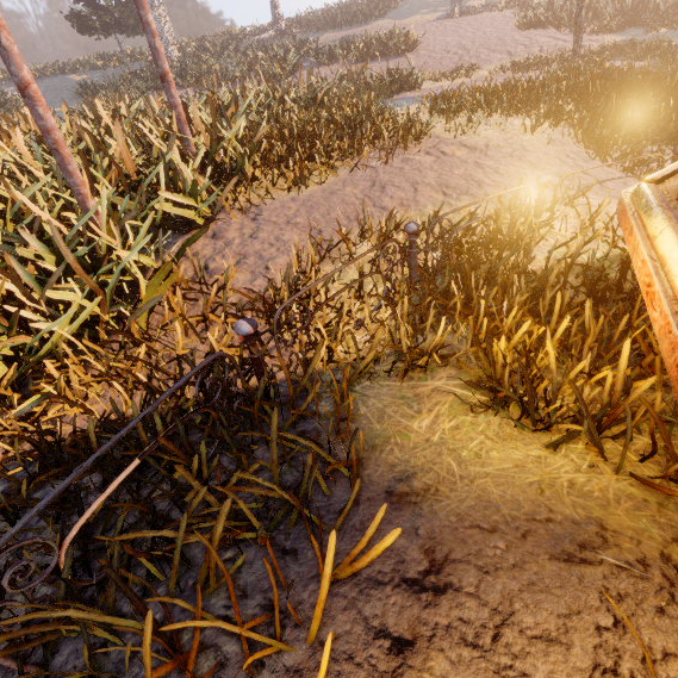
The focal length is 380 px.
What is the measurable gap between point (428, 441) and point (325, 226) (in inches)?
133

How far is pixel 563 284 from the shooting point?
3.42 metres

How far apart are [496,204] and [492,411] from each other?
11.4ft

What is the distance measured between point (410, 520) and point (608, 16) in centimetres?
2136

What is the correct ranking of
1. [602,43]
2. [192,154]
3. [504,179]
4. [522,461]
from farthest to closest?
1. [602,43]
2. [192,154]
3. [504,179]
4. [522,461]

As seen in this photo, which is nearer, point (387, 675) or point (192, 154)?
point (387, 675)

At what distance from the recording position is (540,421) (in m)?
2.13

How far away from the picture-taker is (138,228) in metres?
4.76

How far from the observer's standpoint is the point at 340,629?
127 cm

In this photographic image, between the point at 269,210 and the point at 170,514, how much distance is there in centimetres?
418

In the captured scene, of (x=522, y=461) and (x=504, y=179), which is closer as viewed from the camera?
(x=522, y=461)

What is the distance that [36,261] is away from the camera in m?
4.09

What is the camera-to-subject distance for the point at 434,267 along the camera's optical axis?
4110 millimetres

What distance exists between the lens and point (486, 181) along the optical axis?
17.0 feet

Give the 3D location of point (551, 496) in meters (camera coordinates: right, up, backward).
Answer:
(0.92, -0.68, -1.62)

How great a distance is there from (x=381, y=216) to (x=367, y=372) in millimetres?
2727

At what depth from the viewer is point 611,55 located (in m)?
12.1

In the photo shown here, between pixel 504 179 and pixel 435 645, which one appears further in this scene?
pixel 504 179

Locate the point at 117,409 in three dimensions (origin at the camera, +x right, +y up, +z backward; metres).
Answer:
(-1.48, -0.47, -2.62)

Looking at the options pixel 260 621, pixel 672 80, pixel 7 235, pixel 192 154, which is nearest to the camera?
pixel 260 621

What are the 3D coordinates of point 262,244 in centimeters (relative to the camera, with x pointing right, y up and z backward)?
(-92, 116, -472)

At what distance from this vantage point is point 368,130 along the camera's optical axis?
21.0ft

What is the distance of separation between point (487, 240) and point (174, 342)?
10.8 feet
